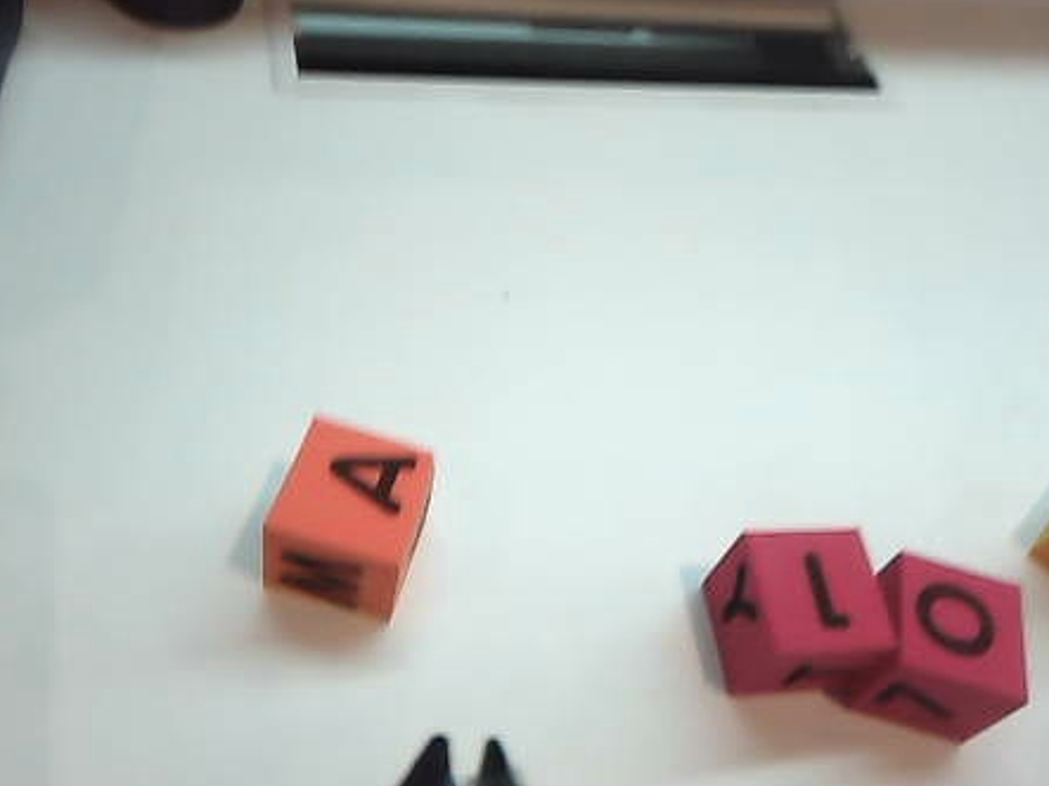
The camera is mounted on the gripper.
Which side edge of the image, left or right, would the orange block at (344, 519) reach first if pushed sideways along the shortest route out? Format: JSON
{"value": "left"}

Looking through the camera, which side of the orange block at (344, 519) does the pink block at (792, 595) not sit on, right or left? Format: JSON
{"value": "left"}

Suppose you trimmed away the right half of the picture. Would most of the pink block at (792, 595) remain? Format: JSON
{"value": "no"}

